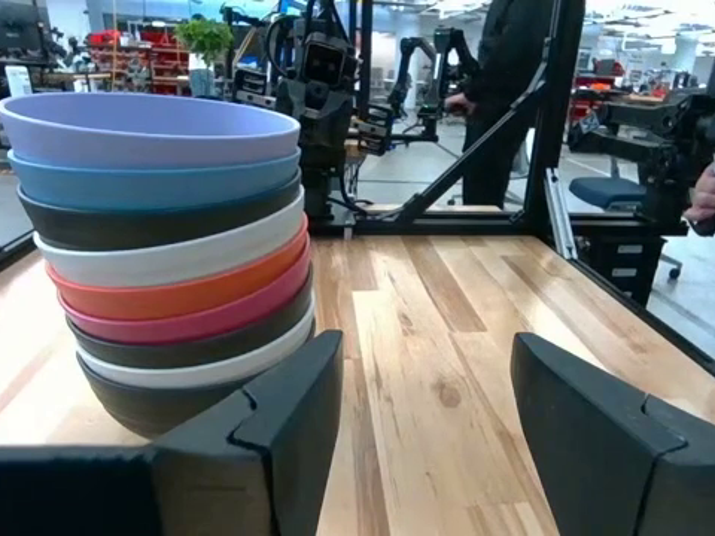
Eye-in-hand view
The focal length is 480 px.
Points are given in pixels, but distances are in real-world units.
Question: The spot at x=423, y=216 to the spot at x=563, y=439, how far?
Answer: about 73.8 cm

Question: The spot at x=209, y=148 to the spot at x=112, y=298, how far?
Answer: about 8.7 cm

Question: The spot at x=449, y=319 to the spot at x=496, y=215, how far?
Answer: about 37.4 cm

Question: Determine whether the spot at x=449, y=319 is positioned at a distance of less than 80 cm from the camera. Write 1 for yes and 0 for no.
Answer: 1

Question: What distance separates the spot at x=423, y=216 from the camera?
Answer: about 80.3 cm

